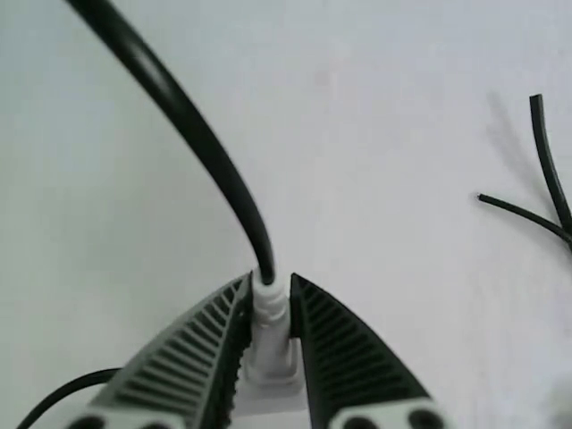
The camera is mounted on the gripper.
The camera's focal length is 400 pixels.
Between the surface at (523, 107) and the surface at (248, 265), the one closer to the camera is the surface at (523, 107).
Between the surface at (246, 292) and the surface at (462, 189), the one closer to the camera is the surface at (246, 292).
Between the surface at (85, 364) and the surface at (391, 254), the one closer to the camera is the surface at (391, 254).
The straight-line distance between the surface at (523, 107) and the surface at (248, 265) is 16.2 cm.
